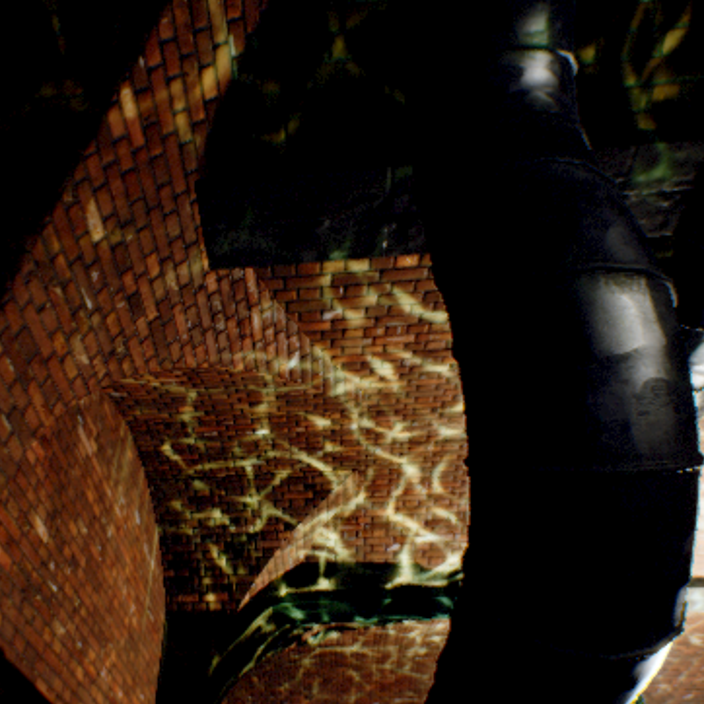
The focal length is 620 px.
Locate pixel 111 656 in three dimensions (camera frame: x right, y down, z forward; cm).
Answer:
(-184, 233, 432)

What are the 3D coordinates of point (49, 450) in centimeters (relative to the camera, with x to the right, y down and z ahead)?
(-188, 60, 358)

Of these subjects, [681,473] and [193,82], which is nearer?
[681,473]

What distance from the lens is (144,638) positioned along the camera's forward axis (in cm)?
523

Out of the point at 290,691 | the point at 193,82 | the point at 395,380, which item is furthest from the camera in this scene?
the point at 290,691

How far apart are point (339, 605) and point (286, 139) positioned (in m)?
5.25

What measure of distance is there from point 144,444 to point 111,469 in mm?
740

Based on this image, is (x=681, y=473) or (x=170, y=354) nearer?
(x=681, y=473)

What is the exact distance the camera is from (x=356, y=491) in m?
6.17

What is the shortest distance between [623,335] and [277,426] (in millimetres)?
4044

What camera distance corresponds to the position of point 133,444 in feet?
17.8

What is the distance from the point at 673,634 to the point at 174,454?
4571mm

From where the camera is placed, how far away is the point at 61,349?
2.94m

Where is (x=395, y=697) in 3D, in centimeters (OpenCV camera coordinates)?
(70, 570, 987)

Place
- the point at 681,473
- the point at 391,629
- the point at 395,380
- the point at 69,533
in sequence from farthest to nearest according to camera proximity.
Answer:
the point at 391,629, the point at 395,380, the point at 69,533, the point at 681,473

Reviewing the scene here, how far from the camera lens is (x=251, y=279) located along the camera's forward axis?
4070 millimetres

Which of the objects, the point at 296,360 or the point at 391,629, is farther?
the point at 391,629

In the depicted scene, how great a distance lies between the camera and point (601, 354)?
1.73 meters

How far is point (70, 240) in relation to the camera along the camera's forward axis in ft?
9.42

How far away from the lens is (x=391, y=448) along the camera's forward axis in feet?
19.1

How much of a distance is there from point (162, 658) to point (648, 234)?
547 centimetres

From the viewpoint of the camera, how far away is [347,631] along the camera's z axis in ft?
26.9

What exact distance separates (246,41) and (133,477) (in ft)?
12.0
